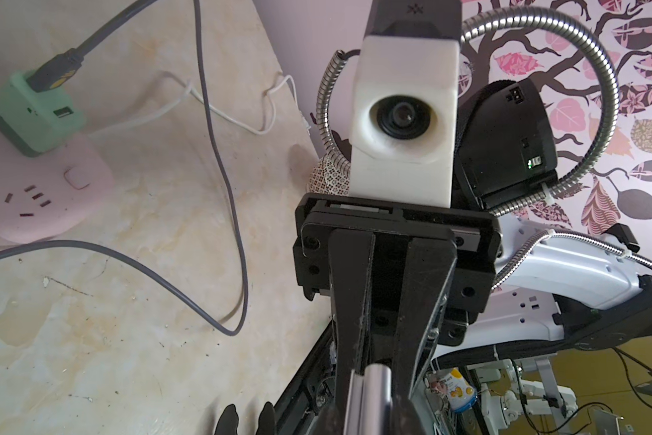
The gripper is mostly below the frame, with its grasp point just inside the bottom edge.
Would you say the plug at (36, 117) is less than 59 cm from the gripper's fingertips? Yes.
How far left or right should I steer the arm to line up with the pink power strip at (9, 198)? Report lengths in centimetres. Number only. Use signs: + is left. 24.0
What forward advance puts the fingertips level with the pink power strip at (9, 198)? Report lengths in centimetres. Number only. 15.0
